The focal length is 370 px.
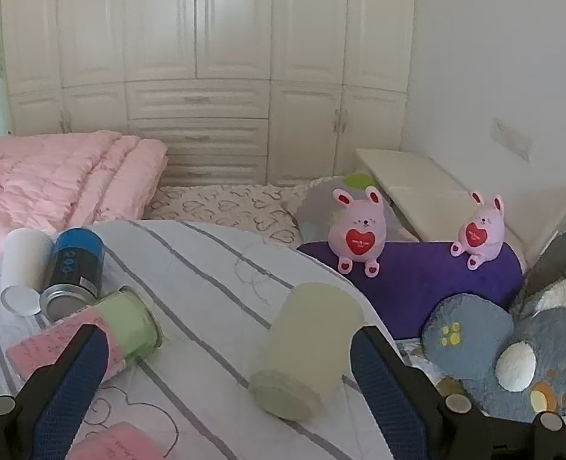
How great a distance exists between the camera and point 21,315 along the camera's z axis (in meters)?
0.33

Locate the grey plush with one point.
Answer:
[563,363]

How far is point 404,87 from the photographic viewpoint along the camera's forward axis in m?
1.95

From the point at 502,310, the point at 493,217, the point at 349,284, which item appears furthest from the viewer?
the point at 493,217

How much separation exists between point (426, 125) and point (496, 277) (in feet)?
4.10

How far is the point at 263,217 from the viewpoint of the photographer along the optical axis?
145.8cm

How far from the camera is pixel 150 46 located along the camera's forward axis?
1705mm

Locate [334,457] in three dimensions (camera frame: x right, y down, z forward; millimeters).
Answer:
(47, 178, 250)

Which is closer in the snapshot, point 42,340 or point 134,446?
point 134,446

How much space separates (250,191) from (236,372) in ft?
4.54

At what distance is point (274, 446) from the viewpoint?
0.26m

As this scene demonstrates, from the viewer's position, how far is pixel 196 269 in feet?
1.46

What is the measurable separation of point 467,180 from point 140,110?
66.59 inches

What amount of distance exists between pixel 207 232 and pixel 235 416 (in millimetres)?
297

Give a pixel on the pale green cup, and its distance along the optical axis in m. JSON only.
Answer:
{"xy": [306, 354], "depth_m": 0.271}

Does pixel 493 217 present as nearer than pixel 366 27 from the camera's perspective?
Yes

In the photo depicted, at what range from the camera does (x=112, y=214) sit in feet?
3.35

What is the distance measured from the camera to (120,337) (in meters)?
0.28

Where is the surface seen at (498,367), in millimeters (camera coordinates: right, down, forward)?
(426, 257, 588)
